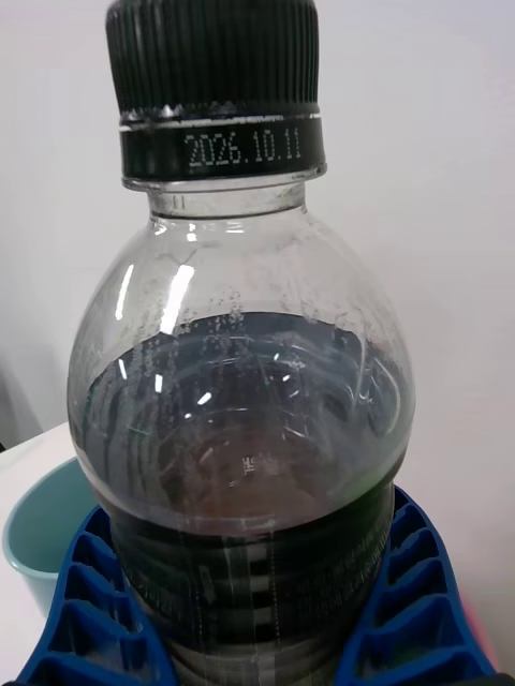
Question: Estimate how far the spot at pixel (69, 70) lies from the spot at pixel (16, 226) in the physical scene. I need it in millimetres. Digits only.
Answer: 394

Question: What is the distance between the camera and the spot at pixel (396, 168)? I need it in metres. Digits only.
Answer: 0.268

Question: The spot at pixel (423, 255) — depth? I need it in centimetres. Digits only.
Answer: 27.5

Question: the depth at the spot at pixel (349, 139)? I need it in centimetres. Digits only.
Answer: 28.3

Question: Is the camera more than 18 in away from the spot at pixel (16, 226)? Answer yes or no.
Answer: yes

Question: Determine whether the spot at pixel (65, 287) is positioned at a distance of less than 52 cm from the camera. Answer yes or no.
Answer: no

